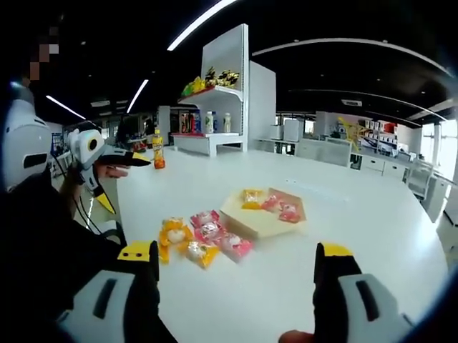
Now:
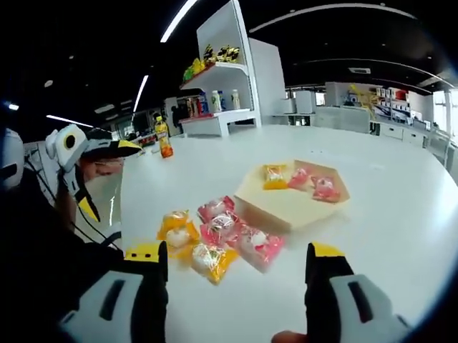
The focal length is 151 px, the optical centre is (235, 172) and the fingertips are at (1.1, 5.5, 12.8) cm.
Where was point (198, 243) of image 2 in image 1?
[192, 241]
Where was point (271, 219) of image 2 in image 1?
[245, 229]
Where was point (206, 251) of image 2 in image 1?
[198, 246]
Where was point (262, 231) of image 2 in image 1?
[238, 236]
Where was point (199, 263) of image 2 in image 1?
[192, 254]
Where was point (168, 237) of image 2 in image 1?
[169, 235]
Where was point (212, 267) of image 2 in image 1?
[203, 257]
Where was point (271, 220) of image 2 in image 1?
[245, 230]
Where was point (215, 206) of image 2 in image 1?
[205, 217]
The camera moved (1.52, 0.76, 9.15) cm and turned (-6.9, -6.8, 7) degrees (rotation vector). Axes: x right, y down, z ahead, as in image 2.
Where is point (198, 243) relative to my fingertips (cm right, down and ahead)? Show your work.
Match in image 1: (192, 241)
Lens distortion: too large to triangulate
Depth ≈ 18.4 cm
Right of the camera ≈ -5.0 cm
Down from the camera ≈ 9.7 cm
Offset = (right, down, depth) - fingertips = (-5.0, 9.7, 18.4) - (1.1, 5.5, 12.8) = (-6.1, 4.2, 5.6) cm
Between the fingers? no
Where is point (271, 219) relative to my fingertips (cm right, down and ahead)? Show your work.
Match in image 1: (245, 229)
Lens distortion: too large to triangulate
Depth ≈ 20.1 cm
Right of the camera ≈ 5.1 cm
Down from the camera ≈ 6.7 cm
Offset = (right, down, depth) - fingertips = (5.1, 6.7, 20.1) - (1.1, 5.5, 12.8) = (4.0, 1.2, 7.3) cm
Between the fingers? no
